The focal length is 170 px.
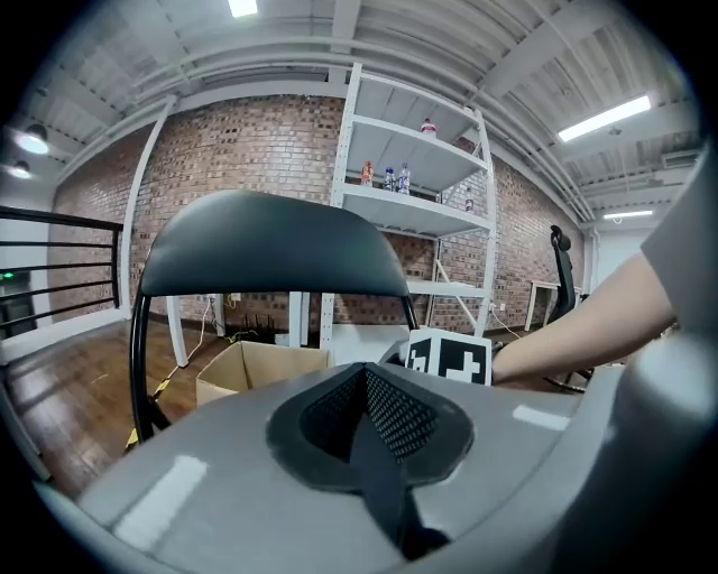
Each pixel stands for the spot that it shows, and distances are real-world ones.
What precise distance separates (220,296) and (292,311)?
91.7 centimetres

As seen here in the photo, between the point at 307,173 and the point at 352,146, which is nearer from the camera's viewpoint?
the point at 352,146

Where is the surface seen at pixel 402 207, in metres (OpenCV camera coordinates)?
(0.219, -0.396, 0.832)

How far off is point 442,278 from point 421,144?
113.8cm

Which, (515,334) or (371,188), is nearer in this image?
(371,188)

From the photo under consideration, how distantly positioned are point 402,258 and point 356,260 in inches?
48.50

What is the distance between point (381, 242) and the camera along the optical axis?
0.350 meters

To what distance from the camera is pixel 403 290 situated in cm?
33.7

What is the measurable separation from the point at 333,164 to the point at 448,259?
1.394 meters

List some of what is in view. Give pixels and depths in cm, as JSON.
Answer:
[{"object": "backrest", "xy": [264, 249], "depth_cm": 22.8}]

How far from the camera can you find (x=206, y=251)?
0.590 ft

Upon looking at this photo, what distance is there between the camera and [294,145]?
3.891ft

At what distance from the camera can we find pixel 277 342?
47.32 inches

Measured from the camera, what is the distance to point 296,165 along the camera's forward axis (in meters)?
1.217

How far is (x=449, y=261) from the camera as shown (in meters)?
1.588

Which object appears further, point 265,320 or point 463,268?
point 463,268

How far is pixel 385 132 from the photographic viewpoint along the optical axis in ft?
2.447

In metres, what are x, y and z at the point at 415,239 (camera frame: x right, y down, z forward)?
(0.501, -0.400, 1.471)
